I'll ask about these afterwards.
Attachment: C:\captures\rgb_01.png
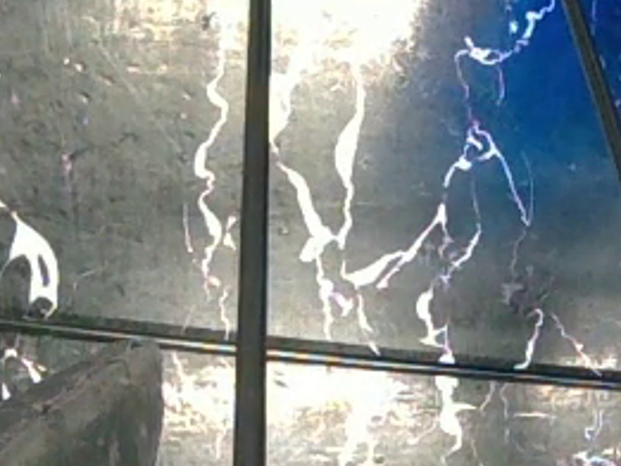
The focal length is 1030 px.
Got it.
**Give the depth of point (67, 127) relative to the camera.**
In camera coordinates, point (67, 127) has a depth of 0.33 m.

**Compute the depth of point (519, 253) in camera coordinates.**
The picture puts point (519, 253) at a depth of 0.36 m.

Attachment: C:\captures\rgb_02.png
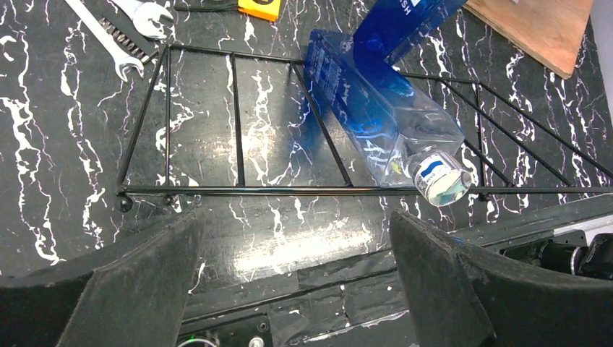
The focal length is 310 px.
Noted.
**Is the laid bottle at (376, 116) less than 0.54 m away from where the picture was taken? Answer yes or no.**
Yes.

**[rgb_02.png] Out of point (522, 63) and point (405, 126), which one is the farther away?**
Of point (522, 63) and point (405, 126), the one with the larger depth is point (522, 63).

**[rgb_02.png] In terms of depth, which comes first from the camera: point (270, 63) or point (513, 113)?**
Between point (270, 63) and point (513, 113), the one closer to the camera is point (270, 63).

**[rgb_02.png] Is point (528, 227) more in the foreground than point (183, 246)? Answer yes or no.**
No.

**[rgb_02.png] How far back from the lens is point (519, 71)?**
Point (519, 71) is at a depth of 0.58 m.

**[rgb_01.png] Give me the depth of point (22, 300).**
Point (22, 300) appears at a camera distance of 0.33 m.

